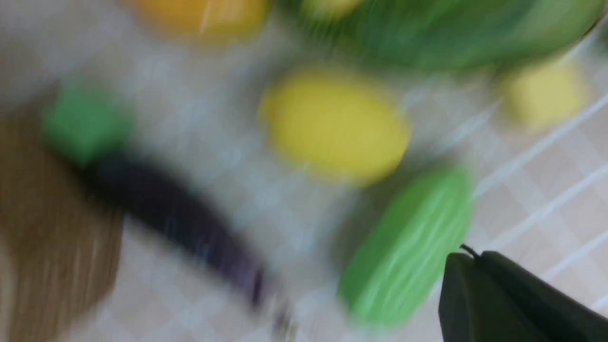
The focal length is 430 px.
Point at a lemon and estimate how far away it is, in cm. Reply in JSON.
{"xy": [338, 131], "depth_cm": 22.9}
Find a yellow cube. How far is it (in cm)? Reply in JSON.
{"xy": [545, 93], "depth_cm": 25.4}
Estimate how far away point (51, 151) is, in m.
0.248
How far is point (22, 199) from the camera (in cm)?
19.5
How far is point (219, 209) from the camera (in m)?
0.283
